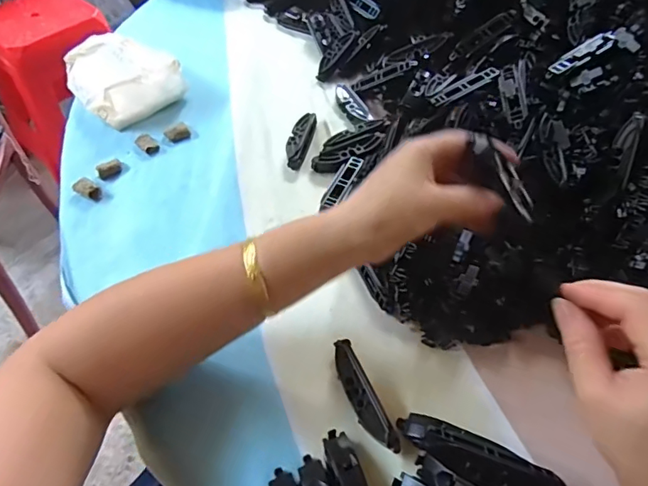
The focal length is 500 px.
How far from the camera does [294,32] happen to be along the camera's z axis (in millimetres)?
671

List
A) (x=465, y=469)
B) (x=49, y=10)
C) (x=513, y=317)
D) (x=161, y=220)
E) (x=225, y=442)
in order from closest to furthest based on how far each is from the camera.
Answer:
1. (x=465, y=469)
2. (x=225, y=442)
3. (x=513, y=317)
4. (x=161, y=220)
5. (x=49, y=10)

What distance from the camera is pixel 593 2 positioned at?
1.527ft

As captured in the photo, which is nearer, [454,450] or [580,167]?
[454,450]

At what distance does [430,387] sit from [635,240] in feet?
0.608

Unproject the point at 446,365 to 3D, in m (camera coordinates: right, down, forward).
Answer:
(0.089, 0.088, 0.370)

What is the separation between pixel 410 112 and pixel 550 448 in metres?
0.324

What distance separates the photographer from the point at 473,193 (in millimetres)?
318

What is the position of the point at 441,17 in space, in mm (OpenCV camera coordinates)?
(142, -274, 587)

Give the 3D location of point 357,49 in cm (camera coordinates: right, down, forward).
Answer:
(4.1, -23.5, 58.7)

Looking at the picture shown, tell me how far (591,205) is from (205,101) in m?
0.410

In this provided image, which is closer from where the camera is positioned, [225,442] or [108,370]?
[108,370]

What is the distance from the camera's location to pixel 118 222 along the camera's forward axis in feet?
1.505

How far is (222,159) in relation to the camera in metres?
0.501

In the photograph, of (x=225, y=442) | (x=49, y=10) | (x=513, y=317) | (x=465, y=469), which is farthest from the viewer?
(x=49, y=10)

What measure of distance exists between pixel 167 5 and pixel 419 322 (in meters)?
0.592

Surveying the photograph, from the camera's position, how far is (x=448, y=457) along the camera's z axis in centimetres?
30.6

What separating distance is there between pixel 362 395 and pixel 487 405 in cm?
8.7

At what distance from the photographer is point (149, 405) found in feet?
1.110

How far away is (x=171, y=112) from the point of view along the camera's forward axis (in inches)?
21.62

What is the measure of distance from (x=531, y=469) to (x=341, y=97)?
401mm

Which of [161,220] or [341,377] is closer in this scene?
[341,377]

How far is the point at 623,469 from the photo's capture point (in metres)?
0.255
